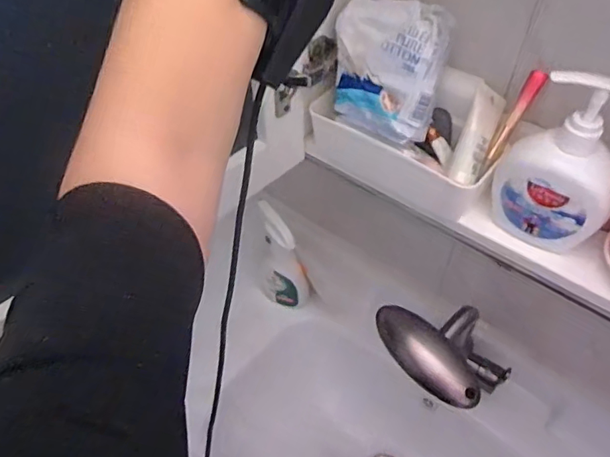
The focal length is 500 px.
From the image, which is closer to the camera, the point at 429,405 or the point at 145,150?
the point at 145,150

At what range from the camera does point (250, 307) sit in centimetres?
86.7

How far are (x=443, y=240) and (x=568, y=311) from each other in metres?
0.20

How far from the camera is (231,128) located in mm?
277

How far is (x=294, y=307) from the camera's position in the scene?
86.6cm

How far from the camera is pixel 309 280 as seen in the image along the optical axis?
856mm

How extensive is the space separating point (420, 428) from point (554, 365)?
242mm

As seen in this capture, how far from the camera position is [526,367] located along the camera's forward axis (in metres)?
0.74

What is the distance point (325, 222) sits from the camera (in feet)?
2.70

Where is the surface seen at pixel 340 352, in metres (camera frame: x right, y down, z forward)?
(0.062, 0.216, 0.868)

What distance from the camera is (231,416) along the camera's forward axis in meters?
0.85

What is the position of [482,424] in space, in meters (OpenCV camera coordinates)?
(0.277, 0.307, 0.782)

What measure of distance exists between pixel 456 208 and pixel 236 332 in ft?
1.55

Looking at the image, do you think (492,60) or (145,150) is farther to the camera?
(492,60)

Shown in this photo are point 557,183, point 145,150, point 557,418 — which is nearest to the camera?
point 145,150

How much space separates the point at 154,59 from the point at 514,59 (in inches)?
15.53

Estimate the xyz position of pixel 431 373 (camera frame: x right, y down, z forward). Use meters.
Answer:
(0.134, 0.154, 0.530)

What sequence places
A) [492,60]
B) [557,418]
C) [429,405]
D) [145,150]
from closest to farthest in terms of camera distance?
1. [145,150]
2. [492,60]
3. [557,418]
4. [429,405]

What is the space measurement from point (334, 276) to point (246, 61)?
0.61 meters

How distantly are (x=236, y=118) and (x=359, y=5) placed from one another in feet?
0.91

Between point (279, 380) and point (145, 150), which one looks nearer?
point (145, 150)

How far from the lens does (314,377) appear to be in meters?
0.87

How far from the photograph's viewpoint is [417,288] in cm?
80.9
